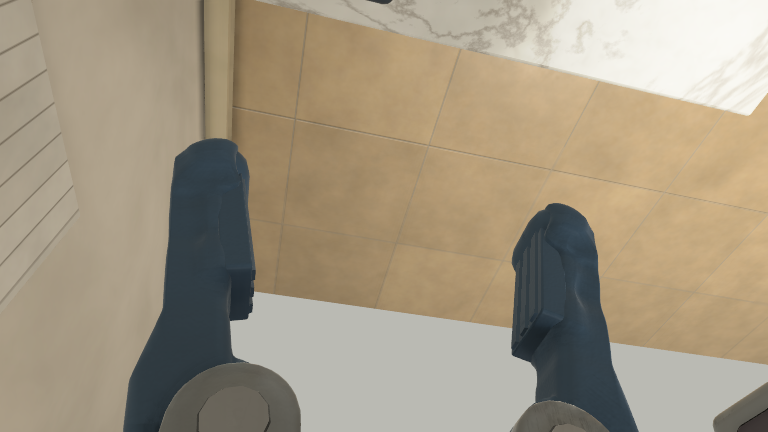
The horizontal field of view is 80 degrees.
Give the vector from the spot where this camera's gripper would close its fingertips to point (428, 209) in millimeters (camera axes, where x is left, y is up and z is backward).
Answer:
(-183, 24, -1786)

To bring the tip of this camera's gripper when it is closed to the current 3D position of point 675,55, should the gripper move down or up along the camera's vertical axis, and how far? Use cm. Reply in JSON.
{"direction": "up", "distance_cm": 21.7}

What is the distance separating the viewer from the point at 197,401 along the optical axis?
0.203ft

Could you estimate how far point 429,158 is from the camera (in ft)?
5.762

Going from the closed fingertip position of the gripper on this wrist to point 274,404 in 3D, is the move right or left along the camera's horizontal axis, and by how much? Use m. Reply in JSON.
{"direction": "left", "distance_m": 0.017}

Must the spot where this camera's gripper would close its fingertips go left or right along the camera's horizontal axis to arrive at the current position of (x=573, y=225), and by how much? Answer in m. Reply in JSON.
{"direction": "right", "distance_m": 0.045}

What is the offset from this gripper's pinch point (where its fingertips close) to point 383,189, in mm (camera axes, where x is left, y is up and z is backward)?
(4, 103, -1721)

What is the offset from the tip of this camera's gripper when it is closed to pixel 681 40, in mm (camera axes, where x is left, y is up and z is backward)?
(-399, 233, -494)

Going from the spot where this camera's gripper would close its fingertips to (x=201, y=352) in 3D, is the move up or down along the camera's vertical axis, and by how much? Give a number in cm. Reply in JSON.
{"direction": "down", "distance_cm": 2.4}

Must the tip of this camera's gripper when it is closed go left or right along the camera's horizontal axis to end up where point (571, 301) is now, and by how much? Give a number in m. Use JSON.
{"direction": "right", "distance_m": 0.038}

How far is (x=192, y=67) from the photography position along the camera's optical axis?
1360 mm

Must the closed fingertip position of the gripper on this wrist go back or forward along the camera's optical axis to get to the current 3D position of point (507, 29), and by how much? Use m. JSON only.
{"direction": "forward", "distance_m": 0.483}

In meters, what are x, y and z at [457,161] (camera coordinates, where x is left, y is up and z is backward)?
(-0.283, 0.210, -1.766)

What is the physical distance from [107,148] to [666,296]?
7.952 feet

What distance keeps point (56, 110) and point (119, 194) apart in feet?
1.033

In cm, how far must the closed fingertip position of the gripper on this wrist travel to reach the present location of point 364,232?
186.4

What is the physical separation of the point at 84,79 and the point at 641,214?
6.513 ft

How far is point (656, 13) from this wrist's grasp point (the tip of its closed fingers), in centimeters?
64.4

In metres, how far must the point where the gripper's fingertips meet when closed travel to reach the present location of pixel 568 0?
0.584

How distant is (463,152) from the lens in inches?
68.56
